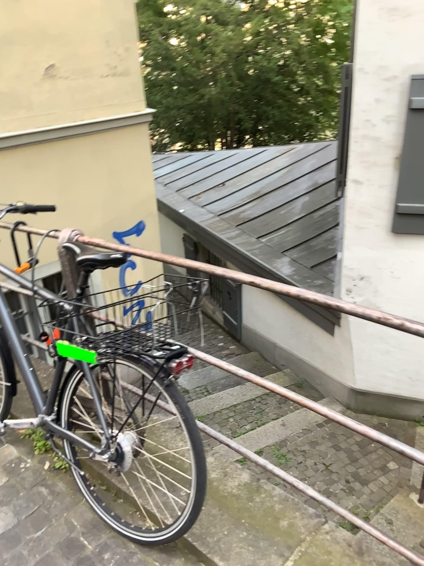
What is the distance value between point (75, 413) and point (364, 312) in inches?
60.8

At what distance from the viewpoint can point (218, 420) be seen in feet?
15.4

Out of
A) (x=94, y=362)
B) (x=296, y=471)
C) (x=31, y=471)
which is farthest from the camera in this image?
(x=296, y=471)

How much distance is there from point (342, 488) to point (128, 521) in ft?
8.66

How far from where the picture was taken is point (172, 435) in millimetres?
2109

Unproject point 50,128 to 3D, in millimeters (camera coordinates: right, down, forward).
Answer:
(-1397, -1318, 4035)

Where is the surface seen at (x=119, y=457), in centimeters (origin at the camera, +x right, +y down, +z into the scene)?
(-34, 63, 168)

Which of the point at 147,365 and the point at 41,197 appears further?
the point at 41,197

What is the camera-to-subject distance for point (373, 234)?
3957 mm

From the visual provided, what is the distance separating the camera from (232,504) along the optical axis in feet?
5.68

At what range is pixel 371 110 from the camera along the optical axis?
3.58 metres

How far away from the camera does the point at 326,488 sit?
3826 millimetres

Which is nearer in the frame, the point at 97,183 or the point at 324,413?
the point at 324,413

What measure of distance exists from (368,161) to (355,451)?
8.44ft

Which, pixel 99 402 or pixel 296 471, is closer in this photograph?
pixel 99 402

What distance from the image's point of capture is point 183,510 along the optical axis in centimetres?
169

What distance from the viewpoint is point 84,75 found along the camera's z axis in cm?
414

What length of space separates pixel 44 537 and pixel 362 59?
355 cm

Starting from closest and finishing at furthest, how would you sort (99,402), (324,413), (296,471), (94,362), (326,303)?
(326,303), (324,413), (94,362), (99,402), (296,471)

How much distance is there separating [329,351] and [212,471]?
325cm

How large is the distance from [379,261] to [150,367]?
3.03 m

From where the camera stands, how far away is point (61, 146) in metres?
4.18

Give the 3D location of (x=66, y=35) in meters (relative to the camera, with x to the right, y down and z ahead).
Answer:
(-1.24, -2.07, 3.95)
